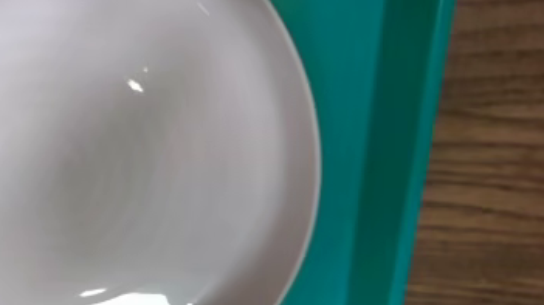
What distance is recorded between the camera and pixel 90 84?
6.67 inches

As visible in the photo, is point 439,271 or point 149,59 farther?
point 439,271

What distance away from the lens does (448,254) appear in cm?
20.9

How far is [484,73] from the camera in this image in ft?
0.638

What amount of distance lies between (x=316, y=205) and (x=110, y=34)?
9.0 centimetres

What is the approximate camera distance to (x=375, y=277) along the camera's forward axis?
19.5 centimetres

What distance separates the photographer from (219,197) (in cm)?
18.3

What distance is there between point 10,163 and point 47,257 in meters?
0.038

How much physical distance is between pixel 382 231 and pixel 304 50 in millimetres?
71

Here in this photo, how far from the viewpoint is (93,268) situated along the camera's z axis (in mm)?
182

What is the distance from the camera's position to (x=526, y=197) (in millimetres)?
207

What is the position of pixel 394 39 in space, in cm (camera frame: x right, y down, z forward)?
(4.0, -3.7, 18.0)

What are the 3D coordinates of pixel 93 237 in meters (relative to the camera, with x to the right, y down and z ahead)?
(-0.067, 0.032, 0.179)

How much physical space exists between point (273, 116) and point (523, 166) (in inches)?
3.86

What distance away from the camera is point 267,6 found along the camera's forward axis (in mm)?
164

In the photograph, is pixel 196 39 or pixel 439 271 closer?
pixel 196 39

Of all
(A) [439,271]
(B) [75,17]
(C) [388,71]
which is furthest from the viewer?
(A) [439,271]

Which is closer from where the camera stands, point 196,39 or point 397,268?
point 196,39

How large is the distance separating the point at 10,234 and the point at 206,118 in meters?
0.085

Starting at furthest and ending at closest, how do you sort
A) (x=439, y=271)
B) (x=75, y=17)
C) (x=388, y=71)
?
(x=439, y=271)
(x=388, y=71)
(x=75, y=17)

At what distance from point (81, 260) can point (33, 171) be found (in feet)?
0.126

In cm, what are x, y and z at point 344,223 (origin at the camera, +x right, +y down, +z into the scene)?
(2.7, 2.7, 19.7)

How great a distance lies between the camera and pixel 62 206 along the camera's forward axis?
0.175 meters
